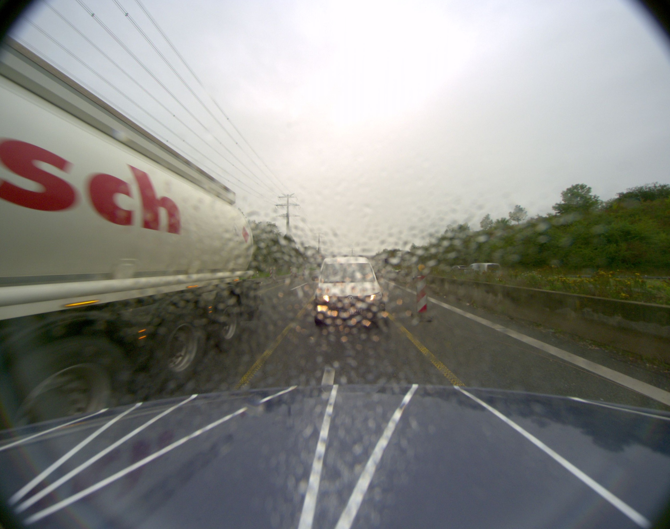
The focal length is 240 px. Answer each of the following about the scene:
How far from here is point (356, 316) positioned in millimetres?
5411

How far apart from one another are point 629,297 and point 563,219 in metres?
60.2

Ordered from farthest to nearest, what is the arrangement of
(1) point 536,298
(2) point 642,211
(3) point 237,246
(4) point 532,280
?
(2) point 642,211 → (4) point 532,280 → (1) point 536,298 → (3) point 237,246

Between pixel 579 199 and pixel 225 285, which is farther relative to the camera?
pixel 579 199

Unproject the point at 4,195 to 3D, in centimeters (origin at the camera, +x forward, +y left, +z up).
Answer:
(152, 214, 46)

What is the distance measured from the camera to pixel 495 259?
170 feet

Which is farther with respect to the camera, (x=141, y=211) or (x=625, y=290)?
(x=625, y=290)

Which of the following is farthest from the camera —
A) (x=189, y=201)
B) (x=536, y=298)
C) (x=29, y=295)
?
(x=536, y=298)

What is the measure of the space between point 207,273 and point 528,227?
6822 cm

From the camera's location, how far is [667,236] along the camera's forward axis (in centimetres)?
3493

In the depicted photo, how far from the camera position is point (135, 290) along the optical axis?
271 centimetres

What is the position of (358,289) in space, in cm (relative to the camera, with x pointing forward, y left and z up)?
(620, -60, -58)

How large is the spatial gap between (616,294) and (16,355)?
855 centimetres

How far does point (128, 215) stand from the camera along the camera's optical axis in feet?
7.92

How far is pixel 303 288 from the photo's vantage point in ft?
56.3

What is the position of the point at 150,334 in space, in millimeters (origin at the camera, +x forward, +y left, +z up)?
(2615, 2062, -750)

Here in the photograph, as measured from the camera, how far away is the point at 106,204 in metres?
2.26

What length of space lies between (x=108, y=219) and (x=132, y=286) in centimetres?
78

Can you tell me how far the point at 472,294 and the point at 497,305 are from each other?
1541 millimetres

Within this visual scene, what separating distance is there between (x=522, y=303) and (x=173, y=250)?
7.63m

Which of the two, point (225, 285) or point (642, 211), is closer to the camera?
point (225, 285)

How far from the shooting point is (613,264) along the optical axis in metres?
36.8

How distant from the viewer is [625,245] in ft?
118
